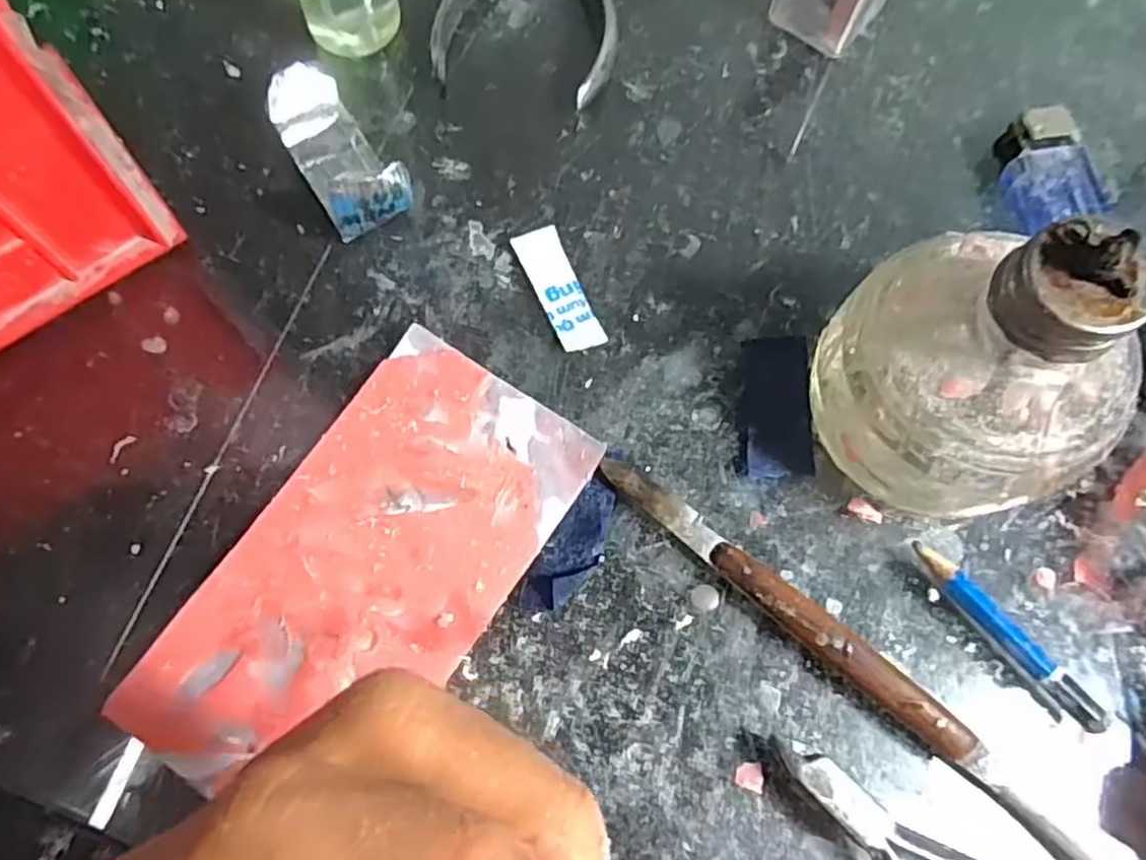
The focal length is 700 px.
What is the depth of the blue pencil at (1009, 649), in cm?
20.0
